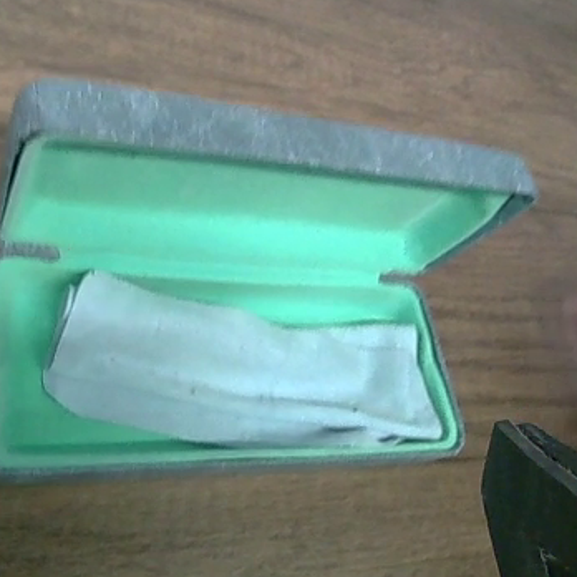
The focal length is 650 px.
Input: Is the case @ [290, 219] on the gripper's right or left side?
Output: Right.
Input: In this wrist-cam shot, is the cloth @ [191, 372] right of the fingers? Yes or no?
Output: No.
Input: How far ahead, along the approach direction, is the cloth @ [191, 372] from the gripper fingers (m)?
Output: 0.096 metres.
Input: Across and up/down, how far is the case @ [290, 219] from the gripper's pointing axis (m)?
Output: Right: 0.019 metres, down: 0.020 metres.
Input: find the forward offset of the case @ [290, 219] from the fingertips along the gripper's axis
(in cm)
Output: 13.4 centimetres.
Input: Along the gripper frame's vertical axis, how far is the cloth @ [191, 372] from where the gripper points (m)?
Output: Down: 0.056 metres.
